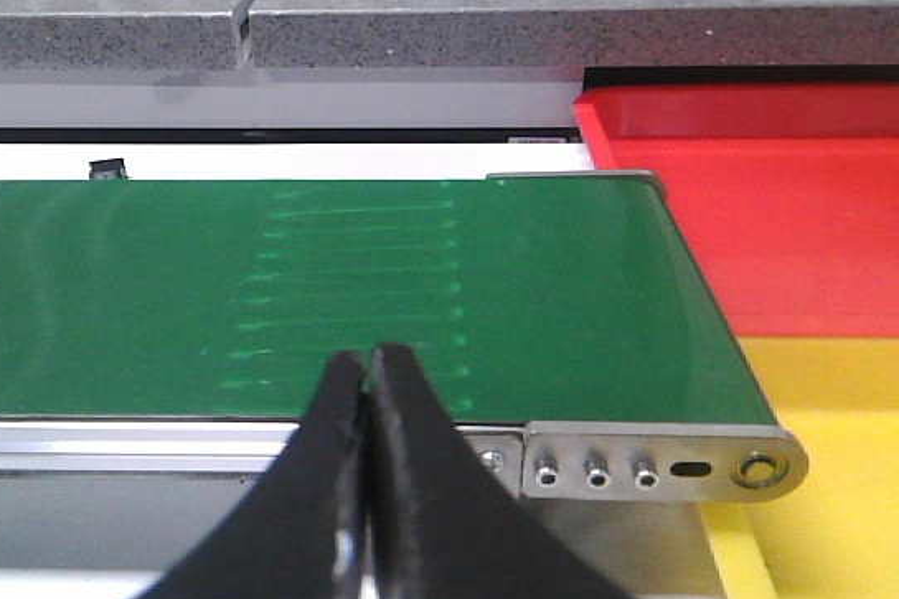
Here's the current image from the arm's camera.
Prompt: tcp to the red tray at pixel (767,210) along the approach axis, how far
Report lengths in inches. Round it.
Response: ~13 in

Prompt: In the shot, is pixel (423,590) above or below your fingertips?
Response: below

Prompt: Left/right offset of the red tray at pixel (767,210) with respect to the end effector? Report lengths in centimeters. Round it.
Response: right: 22 cm

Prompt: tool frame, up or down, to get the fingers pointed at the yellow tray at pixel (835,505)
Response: down

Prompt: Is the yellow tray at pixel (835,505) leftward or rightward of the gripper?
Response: right

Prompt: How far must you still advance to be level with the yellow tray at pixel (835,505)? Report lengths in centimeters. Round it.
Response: ~14 cm

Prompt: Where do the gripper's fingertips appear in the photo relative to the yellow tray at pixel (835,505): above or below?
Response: above

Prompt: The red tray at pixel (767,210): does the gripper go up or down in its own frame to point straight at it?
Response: down

